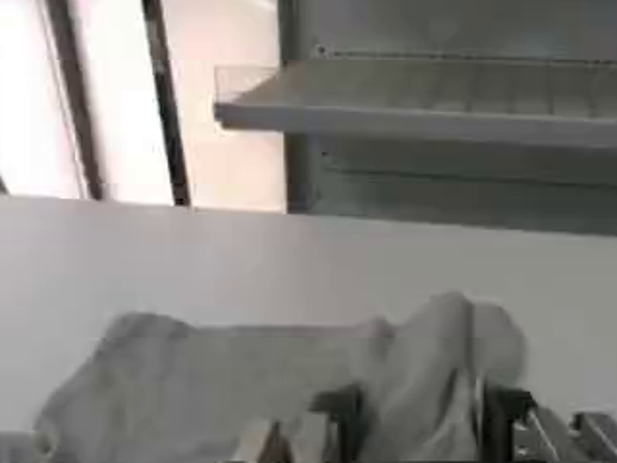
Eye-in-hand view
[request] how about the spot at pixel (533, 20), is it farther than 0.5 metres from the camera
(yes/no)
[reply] yes
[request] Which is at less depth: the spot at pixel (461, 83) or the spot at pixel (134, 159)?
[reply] the spot at pixel (461, 83)
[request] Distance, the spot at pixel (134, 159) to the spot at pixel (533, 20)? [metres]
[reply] 1.12 metres
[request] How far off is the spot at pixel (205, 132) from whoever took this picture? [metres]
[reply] 1.66 metres
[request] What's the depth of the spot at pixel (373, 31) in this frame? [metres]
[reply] 1.19 metres
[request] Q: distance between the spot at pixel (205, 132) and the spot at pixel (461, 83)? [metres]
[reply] 0.83 metres
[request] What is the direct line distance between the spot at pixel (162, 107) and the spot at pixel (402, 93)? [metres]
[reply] 0.34 metres
